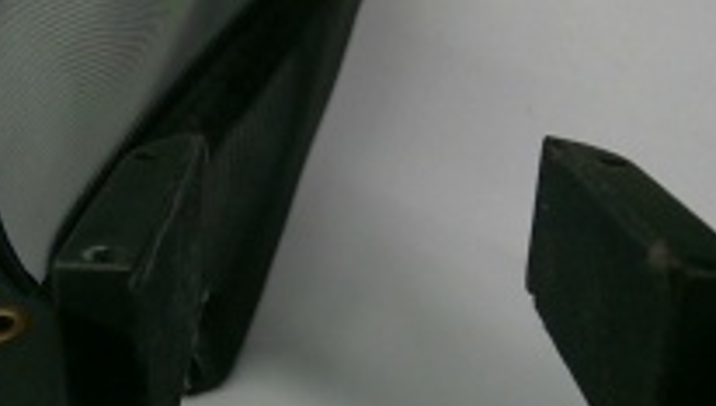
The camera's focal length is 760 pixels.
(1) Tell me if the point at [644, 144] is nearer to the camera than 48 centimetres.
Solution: Yes
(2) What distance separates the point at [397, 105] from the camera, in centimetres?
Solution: Roughly 22.0 centimetres
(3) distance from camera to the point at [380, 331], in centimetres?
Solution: Roughly 18.6 centimetres
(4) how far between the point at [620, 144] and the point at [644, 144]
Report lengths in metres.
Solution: Roughly 0.006 metres
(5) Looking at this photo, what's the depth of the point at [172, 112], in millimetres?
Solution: Roughly 117 millimetres
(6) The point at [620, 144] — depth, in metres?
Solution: Roughly 0.210 metres
